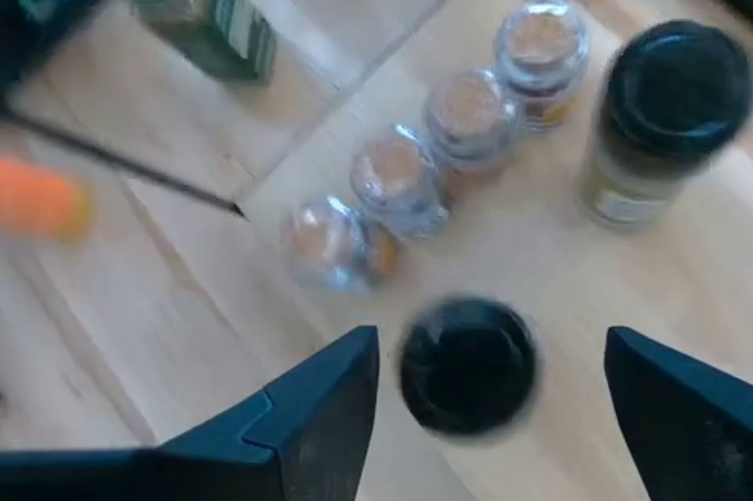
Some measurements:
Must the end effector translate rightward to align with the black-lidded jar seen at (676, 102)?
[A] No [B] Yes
B
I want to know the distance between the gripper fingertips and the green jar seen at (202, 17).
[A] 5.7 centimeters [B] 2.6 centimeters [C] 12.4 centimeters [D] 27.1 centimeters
D
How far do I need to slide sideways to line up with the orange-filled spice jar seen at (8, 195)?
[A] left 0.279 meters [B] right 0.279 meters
A
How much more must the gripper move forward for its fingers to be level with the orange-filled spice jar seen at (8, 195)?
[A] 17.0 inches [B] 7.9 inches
B
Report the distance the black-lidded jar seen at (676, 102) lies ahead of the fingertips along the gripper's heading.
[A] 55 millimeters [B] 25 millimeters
A
